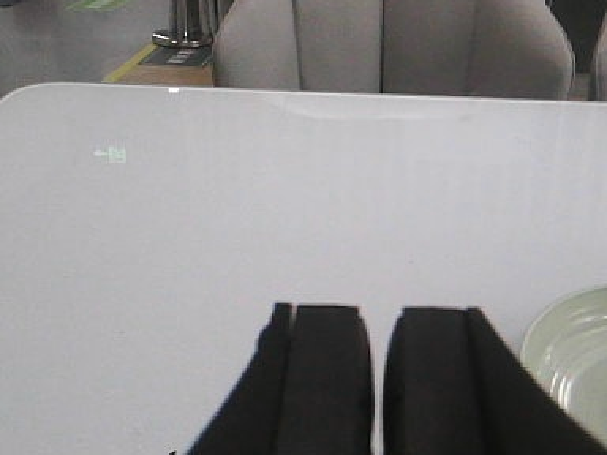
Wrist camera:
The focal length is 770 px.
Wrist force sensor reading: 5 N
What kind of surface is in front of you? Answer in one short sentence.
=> It is a smooth white tabletop.
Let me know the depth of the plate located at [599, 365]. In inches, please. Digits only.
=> 15.8
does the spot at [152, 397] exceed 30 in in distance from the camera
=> no
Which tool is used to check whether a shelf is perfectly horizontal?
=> A spirit level
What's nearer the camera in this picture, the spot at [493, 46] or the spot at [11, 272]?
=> spot at [11, 272]
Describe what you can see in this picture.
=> Two dark gripper fingers reach over a white tabletop with a pale green plate at the right edge and grey padded seating behind the table.
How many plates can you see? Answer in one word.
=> One
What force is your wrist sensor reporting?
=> 5 N
